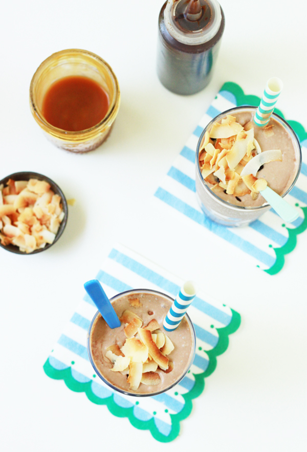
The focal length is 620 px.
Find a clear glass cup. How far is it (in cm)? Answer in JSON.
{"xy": [225, 207], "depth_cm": 48.4}
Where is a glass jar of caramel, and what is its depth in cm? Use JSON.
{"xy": [74, 99], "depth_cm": 54.2}
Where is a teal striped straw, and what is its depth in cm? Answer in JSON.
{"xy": [268, 102], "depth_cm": 43.6}
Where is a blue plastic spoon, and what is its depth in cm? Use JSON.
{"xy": [102, 302], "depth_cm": 44.7}
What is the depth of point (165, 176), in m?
0.553
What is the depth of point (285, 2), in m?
0.561
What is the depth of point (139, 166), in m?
0.555
